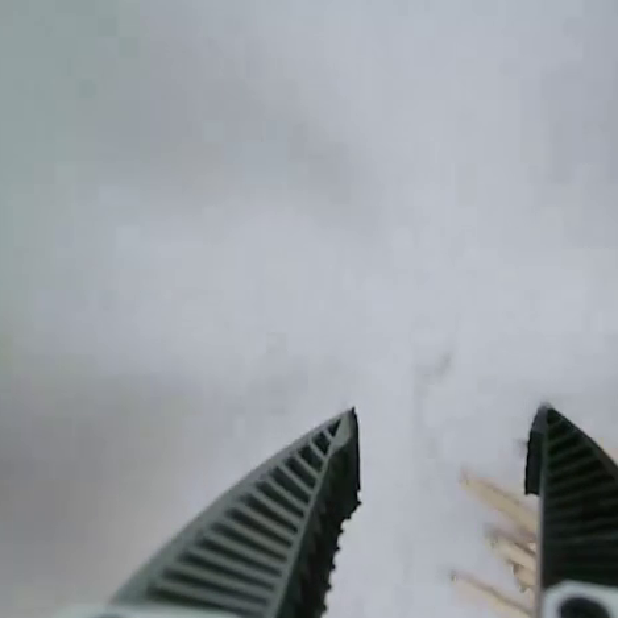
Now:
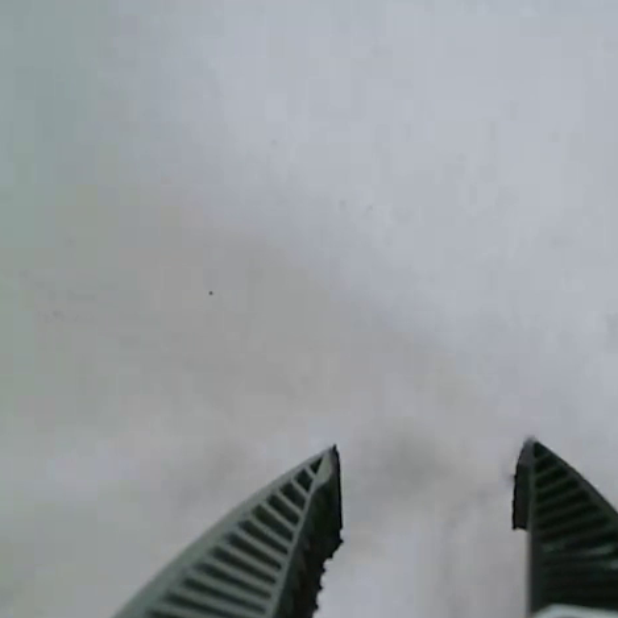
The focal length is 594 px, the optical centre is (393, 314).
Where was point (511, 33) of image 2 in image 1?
[386, 102]
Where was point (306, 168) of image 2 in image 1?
[263, 234]
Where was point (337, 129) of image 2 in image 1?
[277, 203]
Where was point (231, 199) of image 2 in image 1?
[218, 267]
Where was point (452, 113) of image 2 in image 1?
[356, 173]
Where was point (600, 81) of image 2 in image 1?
[459, 122]
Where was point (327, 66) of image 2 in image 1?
[258, 160]
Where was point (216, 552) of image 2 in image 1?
on the gripper
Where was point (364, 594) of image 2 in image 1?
[370, 495]
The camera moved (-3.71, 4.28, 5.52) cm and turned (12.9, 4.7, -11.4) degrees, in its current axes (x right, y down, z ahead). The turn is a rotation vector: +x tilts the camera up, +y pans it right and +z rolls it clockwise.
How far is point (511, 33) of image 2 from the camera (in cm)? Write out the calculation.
Same point in image 1: (386, 102)
Lens distortion: small
Corrected for the turn = (386, 102) rotated by (-12.9, -4.7, 11.4) degrees = (366, 241)
Disparity in y = 241 − 33 = 208 px
Pixels from centre = 241 − 314 = -73 px
Depth = (focal length × move down − pixels from centre × move ahead) ÷ disparity = (594 × 4.28 − (-73) × 5.52) ÷ 208 = (2542.32 − (-402.96)) ÷ 208 = 2945.28 ÷ 208 = 14.2 cm
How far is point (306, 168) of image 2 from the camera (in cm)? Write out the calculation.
Same point in image 1: (263, 234)
Lens distortion: small
Corrected for the turn = (263, 234) rotated by (-12.9, -4.7, 11.4) degrees = (218, 338)
Disparity in y = 338 − 168 = 170 px
Pixels from centre = 338 − 314 = 24 px
Depth = (focal length × move down − pixels from centre × move ahead) ÷ disparity = (594 × 4.28 − 24 × 5.52) ÷ 170 = (2542.32 − 132.48) ÷ 170 = 2409.84 ÷ 170 = 14.2 cm
